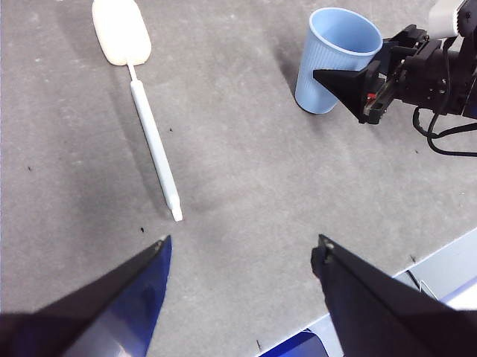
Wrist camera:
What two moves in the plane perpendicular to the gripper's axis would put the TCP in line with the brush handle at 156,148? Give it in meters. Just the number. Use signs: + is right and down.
(-0.092, 0.023)
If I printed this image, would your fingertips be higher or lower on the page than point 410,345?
higher
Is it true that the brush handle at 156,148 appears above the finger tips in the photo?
yes
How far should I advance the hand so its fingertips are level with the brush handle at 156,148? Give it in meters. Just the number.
0.230
